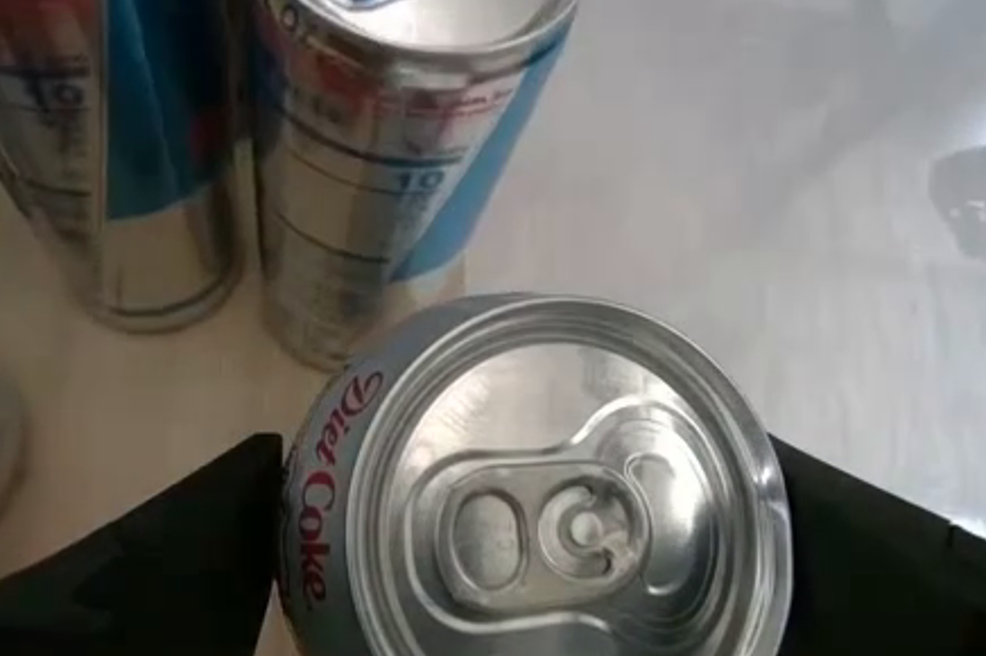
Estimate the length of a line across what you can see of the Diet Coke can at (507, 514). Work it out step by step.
Real span ~ 6.0 cm
Opposite edges: (281, 514), (788, 514)
Span in pixels = 788 - 281 = 507 px
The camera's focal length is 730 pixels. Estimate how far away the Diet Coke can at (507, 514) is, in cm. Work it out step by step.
Depth = focal length * real span / span in pixels = 730 * 6.0 / 507 = 8.6 cm
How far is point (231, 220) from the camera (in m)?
0.19
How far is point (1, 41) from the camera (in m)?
0.11
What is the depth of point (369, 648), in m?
0.08
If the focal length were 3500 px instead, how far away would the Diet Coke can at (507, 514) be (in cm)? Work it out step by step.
Depth = focal length * real span / span in pixels = 3500 * 6.0 / 507 = 41.4 cm
